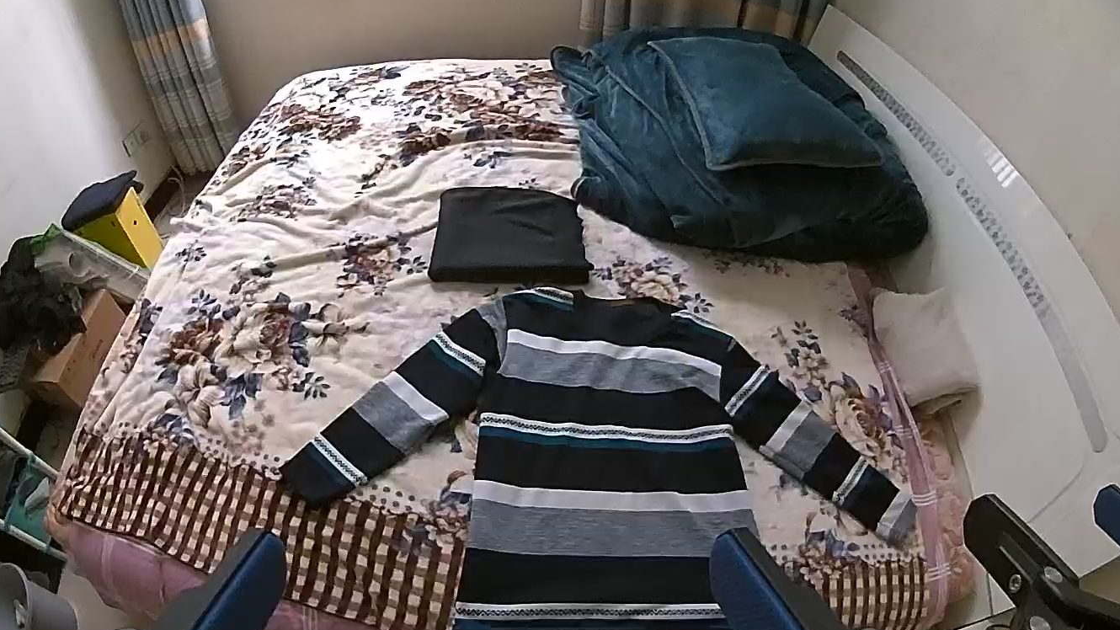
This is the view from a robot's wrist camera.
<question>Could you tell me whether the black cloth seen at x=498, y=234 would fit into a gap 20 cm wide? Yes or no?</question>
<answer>no</answer>
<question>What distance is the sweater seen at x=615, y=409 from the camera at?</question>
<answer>roughly 80.9 cm</answer>
